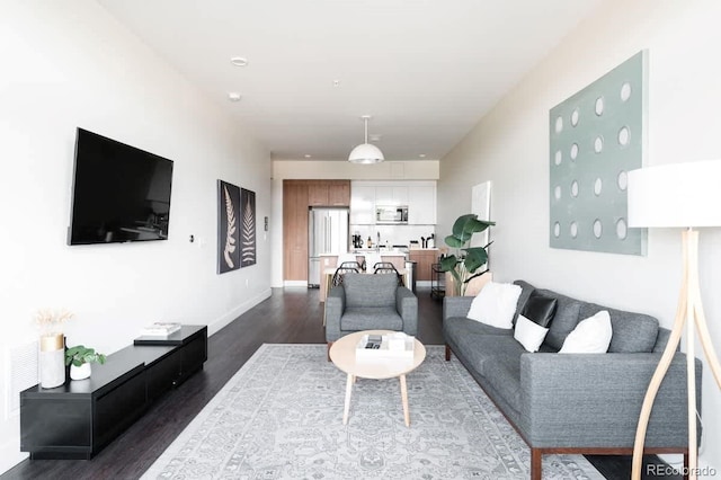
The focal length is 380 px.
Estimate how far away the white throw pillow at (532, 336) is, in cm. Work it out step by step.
Edges: (515, 324), (544, 339)
Actual size ≈ 24.8 cm
Apparent size = √((544 - 515)² + (339 - 324)²) = 33 px
Distance = focal length · actual size / apparent size = 380 · 24.8 / 33 = 285.6 cm
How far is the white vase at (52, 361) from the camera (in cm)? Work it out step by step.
Edges: (51, 333), (52, 388)
Actual size ≈ 32.3 cm
Apparent size = √((52 - 51)² + (388 - 333)²) = 55 px
Distance = focal length · actual size / apparent size = 380 · 32.3 / 55 = 223.2 cm
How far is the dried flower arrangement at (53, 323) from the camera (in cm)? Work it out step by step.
Edges: (34, 317), (73, 317)
Actual size ≈ 23.6 cm
Apparent size = 73 - 34 = 39 px
Distance = focal length · actual size / apparent size = 380 · 23.6 / 39 = 229.9 cm
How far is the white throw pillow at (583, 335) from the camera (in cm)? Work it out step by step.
Edges: (565, 338), (612, 338)
Actual size ≈ 27.4 cm
Apparent size = 612 - 565 = 47 px
Distance = focal length · actual size / apparent size = 380 · 27.4 / 47 = 221.5 cm
